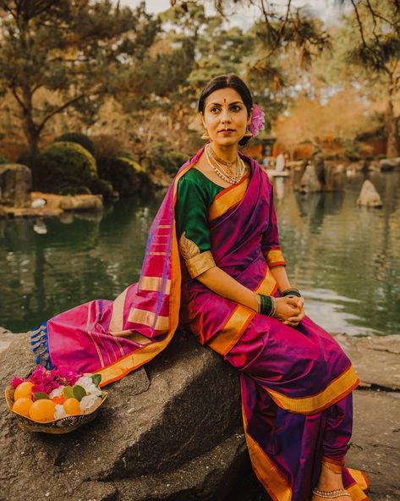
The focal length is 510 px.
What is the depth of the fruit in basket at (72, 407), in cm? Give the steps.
Opposite edges: (72, 397), (72, 416)
Real span ≈ 7.2 cm
Apparent span = 416 - 397 = 19 px
Depth = focal length · real span / apparent span = 510 · 7.2 / 19 = 193.3 cm
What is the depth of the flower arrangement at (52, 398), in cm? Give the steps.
Opposite edges: (11, 396), (106, 396)
Real span ≈ 37.4 cm
Apparent span = 106 - 11 = 95 px
Depth = focal length · real span / apparent span = 510 · 37.4 / 95 = 200.8 cm
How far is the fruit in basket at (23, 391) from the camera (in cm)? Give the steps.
Opposite edges: (31, 382), (14, 401)
Real span ≈ 9.9 cm
Apparent span = √((31 - 14)² + (401 - 382)²) = 25 px
Depth = focal length · real span / apparent span = 510 · 9.9 / 25 = 202.0 cm
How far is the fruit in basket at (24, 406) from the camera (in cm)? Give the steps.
Opposite edges: (27, 397), (21, 416)
Real span ≈ 7.3 cm
Apparent span = √((27 - 21)² + (416 - 397)²) = 20 px
Depth = focal length · real span / apparent span = 510 · 7.3 / 20 = 186.2 cm
